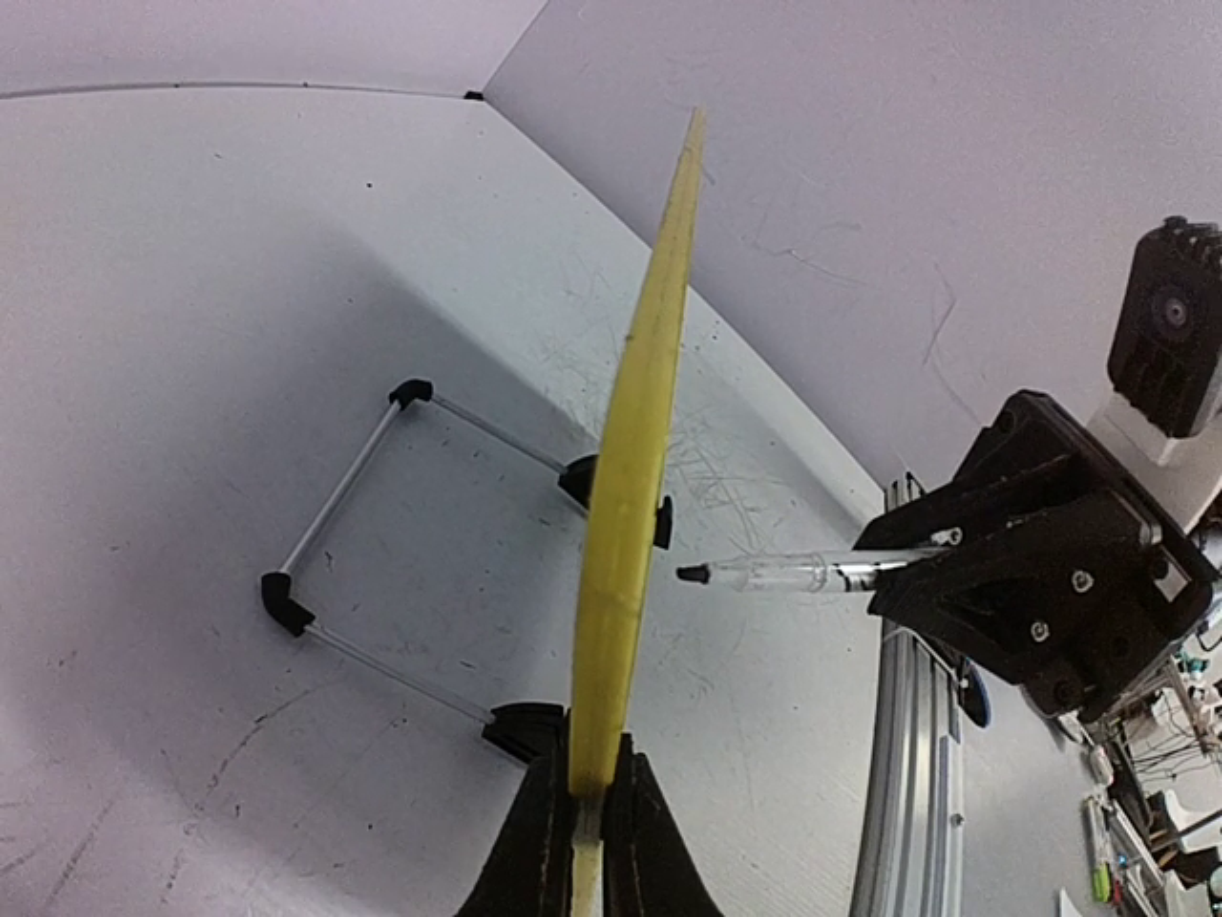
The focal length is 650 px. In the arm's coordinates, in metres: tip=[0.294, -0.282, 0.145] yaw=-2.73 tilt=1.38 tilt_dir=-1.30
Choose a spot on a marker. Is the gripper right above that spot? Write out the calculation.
Marker: at (833, 572)
Spot straight below the gripper: (341, 882)
Error right in the picture ≈ 0.053 m
Error up in the picture ≈ 0.052 m
Picture right, in the arm's axes = (cos(yaw), sin(yaw)) = (cos(-2.73), sin(-2.73)) = (-0.916, -0.400)
Picture up, in the arm's axes = (-sin(yaw), cos(yaw)) = (0.400, -0.916)
Move = error right × picture right + error up × picture up = 0.053 × (-0.916, -0.400) + 0.052 × (0.400, -0.916) = (-0.028, -0.069) m
Target = tip + move = (0.294, -0.282) + (-0.028, -0.069) = (0.266, -0.351) m
Length of the move = √((-0.028)² + (-0.069)²) = 0.074 m
Lined up (within 0.02 m)? 0.074 ≥ 0.02, so no
